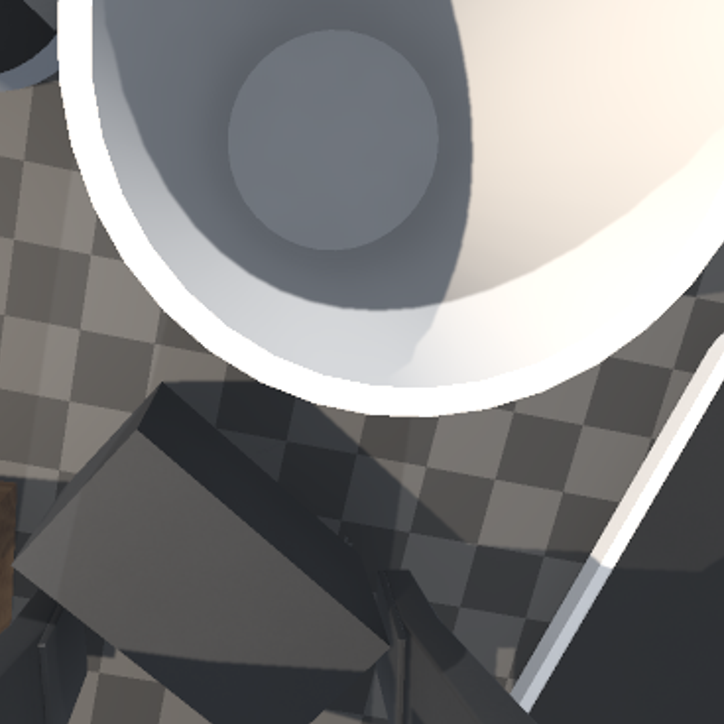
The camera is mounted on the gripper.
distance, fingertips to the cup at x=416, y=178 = 10 centimetres
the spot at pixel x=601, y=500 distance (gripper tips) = 9 centimetres
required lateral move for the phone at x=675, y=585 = right
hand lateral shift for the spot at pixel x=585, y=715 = right: 8 centimetres
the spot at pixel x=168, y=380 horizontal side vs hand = left
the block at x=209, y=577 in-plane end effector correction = left: 0 centimetres, up: 2 centimetres
